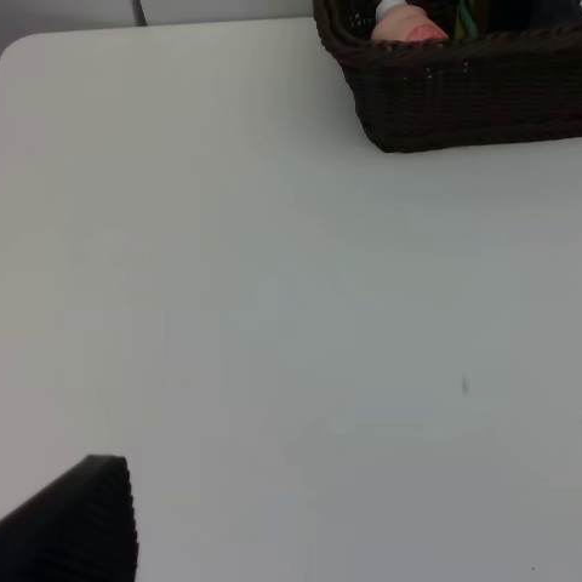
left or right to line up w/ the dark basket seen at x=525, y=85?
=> Right.
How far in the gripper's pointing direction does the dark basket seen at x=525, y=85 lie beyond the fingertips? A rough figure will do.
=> 15 in.
